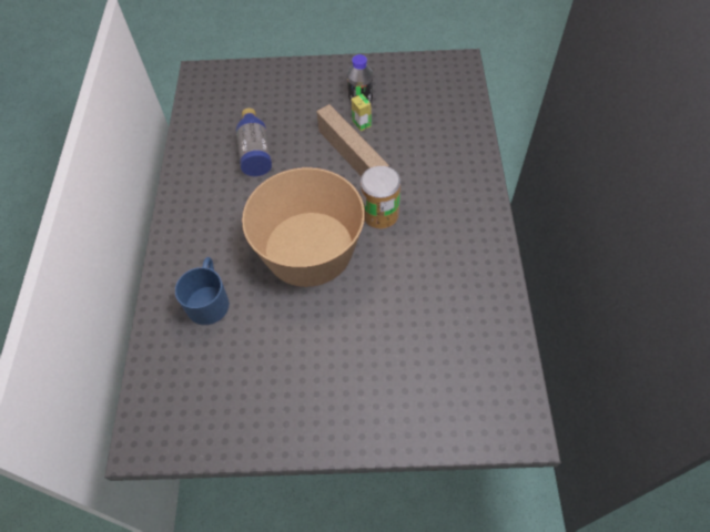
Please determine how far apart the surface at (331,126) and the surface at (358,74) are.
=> 13.5 centimetres
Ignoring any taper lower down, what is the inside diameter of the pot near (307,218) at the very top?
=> 21.3 centimetres
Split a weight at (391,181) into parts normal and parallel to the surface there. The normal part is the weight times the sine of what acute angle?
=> 89 degrees
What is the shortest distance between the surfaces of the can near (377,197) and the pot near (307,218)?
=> 1.5 centimetres
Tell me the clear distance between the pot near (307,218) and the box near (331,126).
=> 8.7 centimetres
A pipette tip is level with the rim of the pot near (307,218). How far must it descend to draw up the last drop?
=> 10.8 centimetres
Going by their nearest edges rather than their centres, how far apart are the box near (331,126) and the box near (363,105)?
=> 4.0 centimetres
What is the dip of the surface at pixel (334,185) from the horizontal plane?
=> 79 degrees
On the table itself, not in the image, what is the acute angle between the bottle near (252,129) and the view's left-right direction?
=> 79 degrees
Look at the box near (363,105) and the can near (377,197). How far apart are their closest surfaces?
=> 19.4 centimetres
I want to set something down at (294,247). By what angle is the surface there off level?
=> 0 degrees
